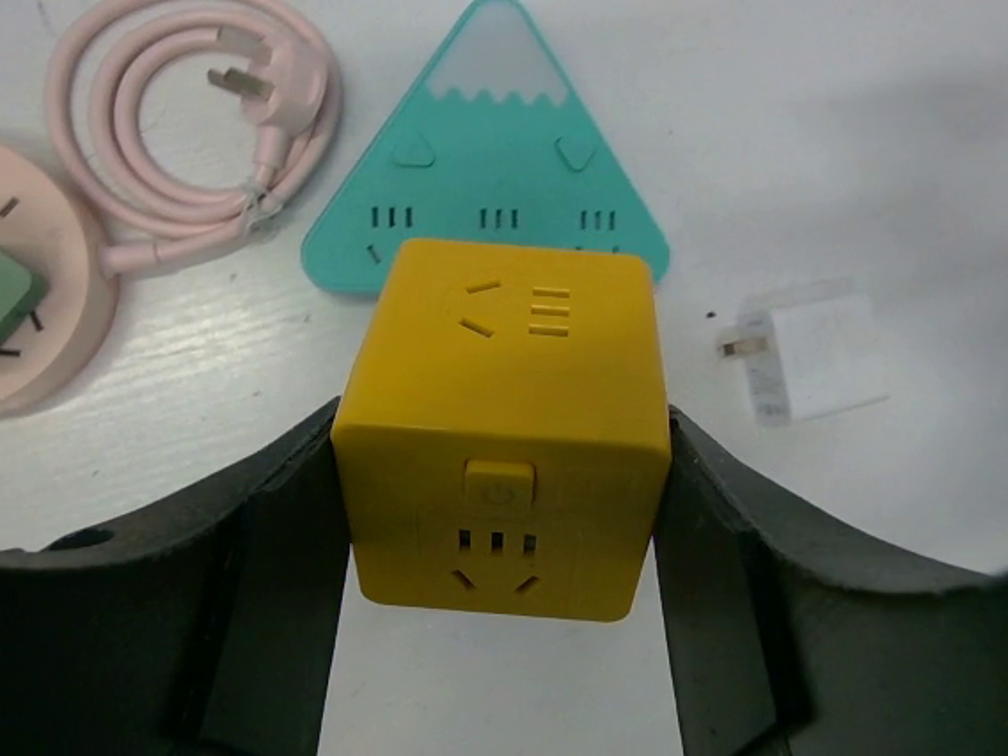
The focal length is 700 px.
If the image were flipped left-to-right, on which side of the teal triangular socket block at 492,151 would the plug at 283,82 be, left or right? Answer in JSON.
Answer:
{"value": "right"}
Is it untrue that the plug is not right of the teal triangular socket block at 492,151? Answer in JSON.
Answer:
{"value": "no"}
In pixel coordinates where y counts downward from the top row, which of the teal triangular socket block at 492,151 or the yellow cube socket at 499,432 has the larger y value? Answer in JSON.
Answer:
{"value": "the yellow cube socket"}
